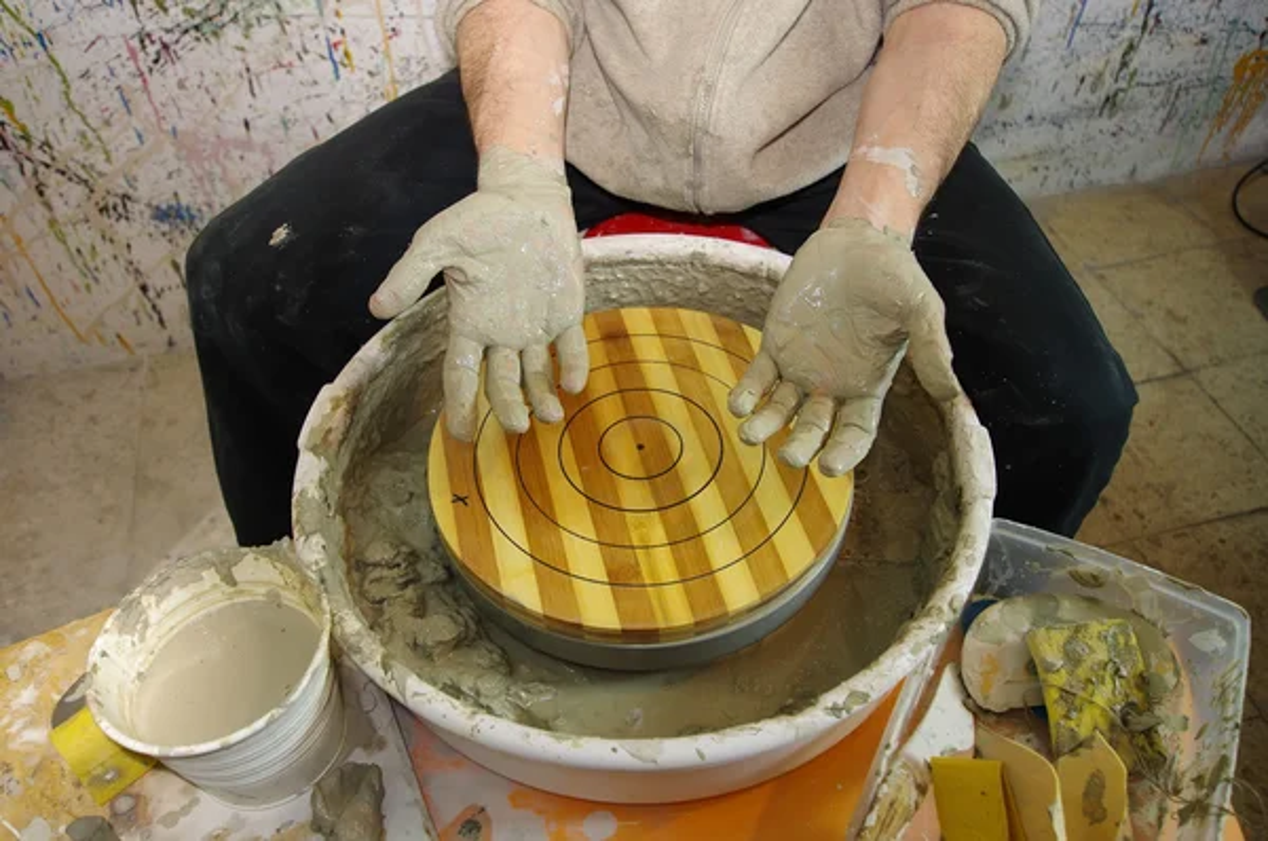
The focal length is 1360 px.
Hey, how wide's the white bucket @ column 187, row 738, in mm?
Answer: roughly 180 mm
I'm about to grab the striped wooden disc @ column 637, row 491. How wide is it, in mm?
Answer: Best guess: 295 mm.
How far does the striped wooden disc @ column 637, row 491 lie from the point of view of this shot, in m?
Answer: I'd say 0.981 m.
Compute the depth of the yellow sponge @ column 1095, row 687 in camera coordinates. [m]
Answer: Close to 0.959 m.
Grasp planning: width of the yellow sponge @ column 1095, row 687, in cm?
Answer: Somewhere near 7.7 cm.
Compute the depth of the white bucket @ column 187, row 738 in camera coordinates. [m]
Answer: About 0.938 m from the camera.
